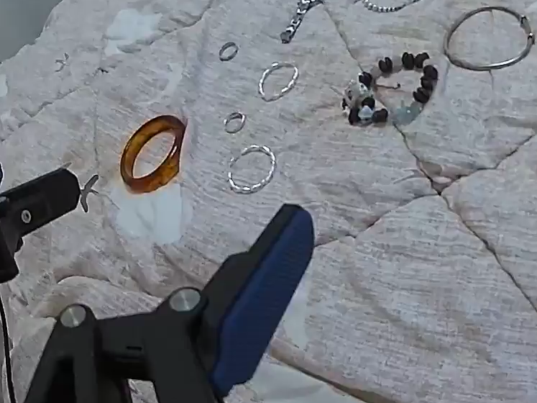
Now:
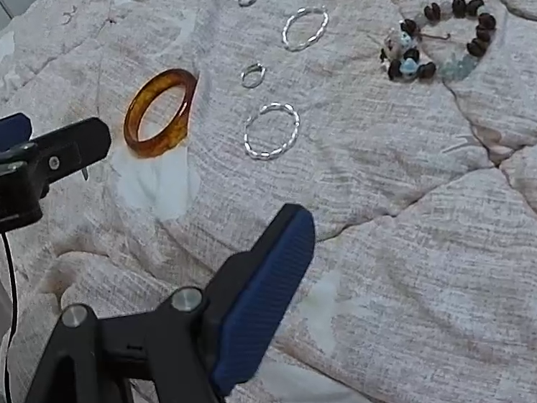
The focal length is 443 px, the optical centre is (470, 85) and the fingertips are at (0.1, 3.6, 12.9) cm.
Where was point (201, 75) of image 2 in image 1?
[189, 121]
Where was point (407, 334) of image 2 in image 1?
[365, 329]
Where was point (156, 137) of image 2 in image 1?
[150, 175]
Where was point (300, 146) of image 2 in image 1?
[276, 181]
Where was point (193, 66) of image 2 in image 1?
[182, 113]
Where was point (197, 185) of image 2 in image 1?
[190, 214]
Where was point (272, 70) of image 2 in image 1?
[251, 118]
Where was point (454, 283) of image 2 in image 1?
[402, 286]
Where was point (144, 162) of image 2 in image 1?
[140, 197]
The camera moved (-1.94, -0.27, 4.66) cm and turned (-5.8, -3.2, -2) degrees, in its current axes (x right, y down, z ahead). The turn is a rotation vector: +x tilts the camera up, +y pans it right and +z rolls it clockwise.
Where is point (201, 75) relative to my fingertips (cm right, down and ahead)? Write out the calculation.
Match in image 1: (189, 121)
Lens distortion: too large to triangulate
Depth ≈ 27.9 cm
Right of the camera ≈ -19.6 cm
Down from the camera ≈ -0.7 cm
From the fingertips = (right, down, depth) - fingertips = (-19.6, -0.7, 27.9) - (0.1, 3.6, 12.9) = (-19.7, -4.3, 15.0) cm
Is that point where the fingertips would close? no
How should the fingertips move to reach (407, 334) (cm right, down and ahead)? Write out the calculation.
Match in image 1: (365, 329)
Lens distortion: too large to triangulate
Depth ≈ 16.2 cm
Right of the camera ≈ -2.6 cm
Down from the camera ≈ 10.4 cm
From the fingertips = (right, down, depth) - fingertips = (-2.6, 10.4, 16.2) - (0.1, 3.6, 12.9) = (-2.7, 6.8, 3.3) cm
Is that point where the fingertips would close? no
